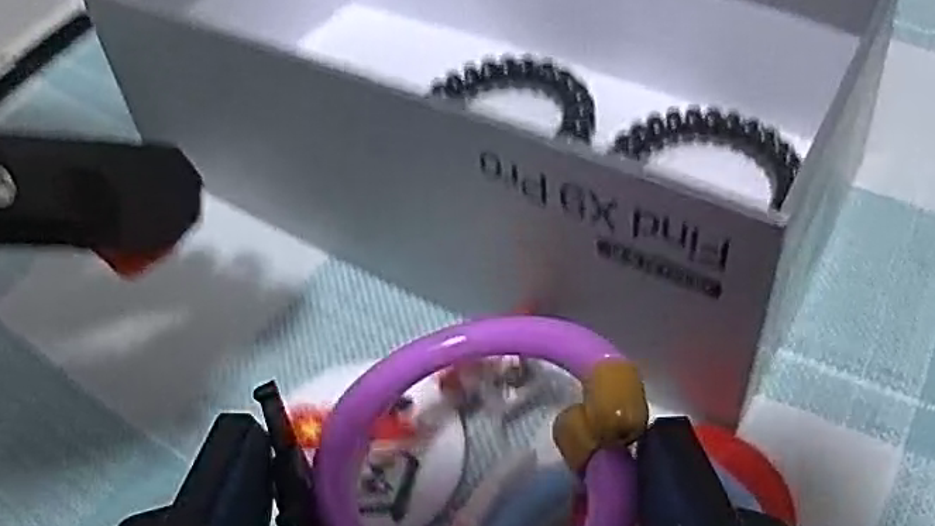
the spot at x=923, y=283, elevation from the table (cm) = 0.0
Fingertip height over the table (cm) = 3.6
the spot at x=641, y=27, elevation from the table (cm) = 2.0
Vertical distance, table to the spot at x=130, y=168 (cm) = 7.0
